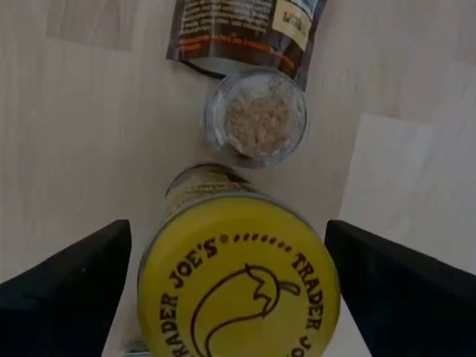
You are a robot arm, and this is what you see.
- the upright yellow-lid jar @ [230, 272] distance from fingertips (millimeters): 39
